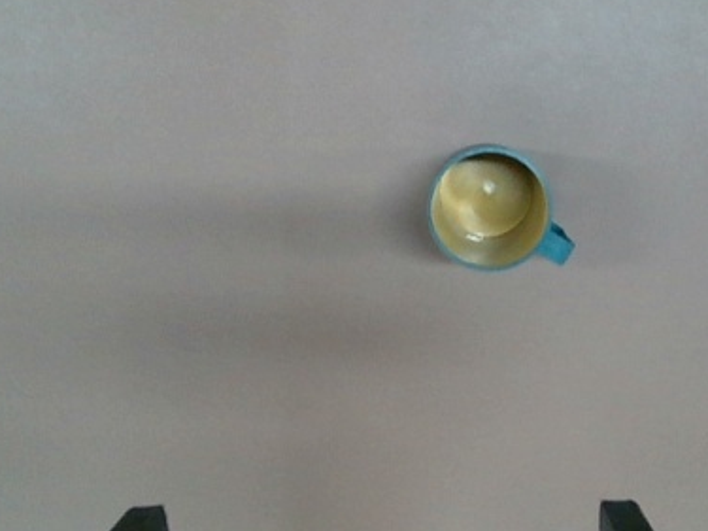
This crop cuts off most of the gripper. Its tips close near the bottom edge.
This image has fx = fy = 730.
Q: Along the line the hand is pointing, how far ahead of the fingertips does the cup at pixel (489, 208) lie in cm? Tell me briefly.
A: That'd be 41 cm.
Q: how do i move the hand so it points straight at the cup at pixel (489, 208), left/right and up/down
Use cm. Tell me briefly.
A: Correction is 6 cm right and 4 cm up.
